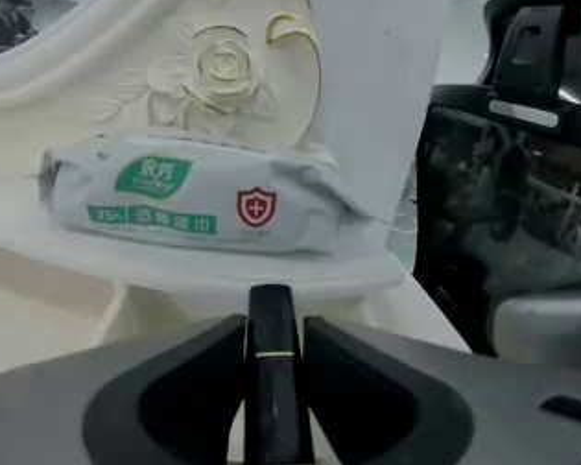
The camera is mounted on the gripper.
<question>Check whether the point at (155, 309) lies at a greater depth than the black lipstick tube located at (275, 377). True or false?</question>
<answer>true</answer>
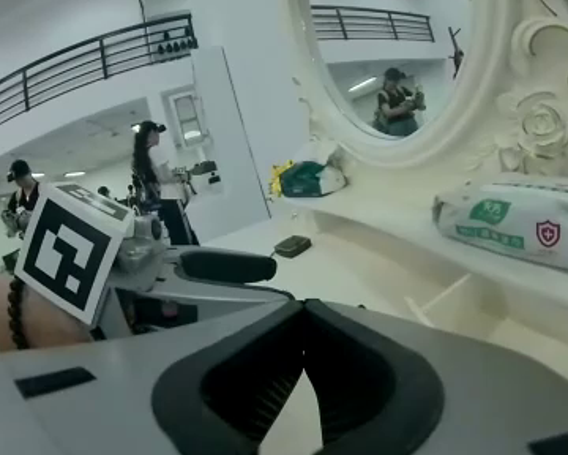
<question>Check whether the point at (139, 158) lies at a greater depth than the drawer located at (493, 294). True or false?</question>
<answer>true</answer>
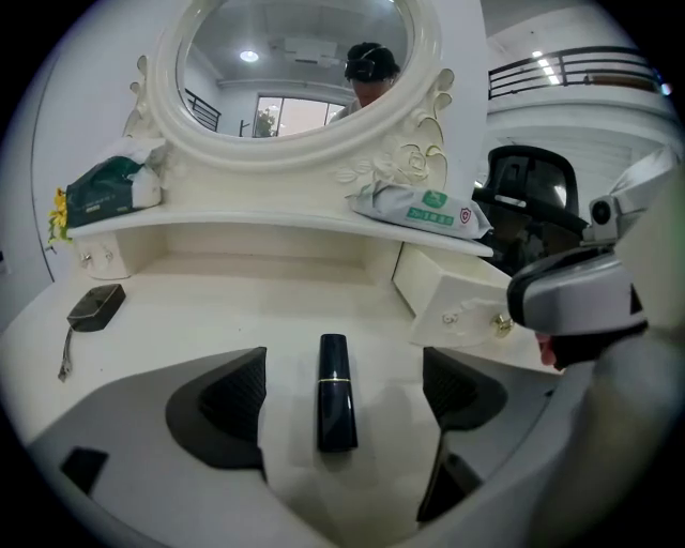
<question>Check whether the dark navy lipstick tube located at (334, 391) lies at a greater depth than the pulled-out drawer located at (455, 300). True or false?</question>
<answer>false</answer>
